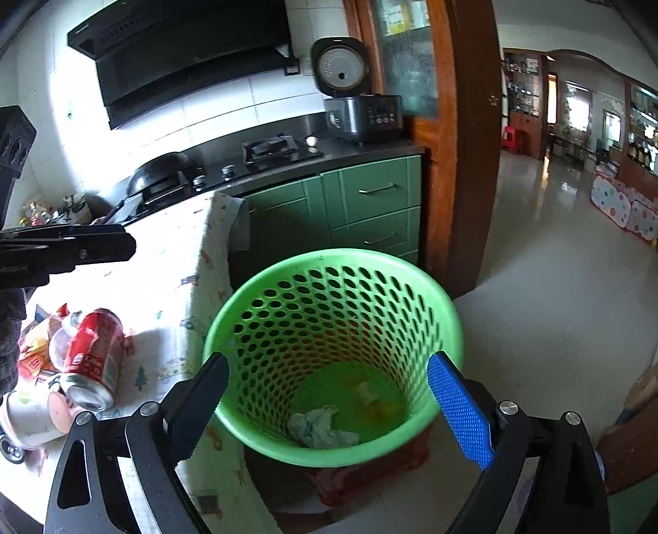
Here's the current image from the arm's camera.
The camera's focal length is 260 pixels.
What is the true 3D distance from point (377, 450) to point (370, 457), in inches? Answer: ~0.3 inches
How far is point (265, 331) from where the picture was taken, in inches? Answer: ~13.8 inches
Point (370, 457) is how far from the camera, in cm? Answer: ~15.0 centimetres
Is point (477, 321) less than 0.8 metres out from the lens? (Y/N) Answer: N
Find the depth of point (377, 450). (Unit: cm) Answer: ~15.3 centimetres
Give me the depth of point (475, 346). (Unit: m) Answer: ~0.988 metres
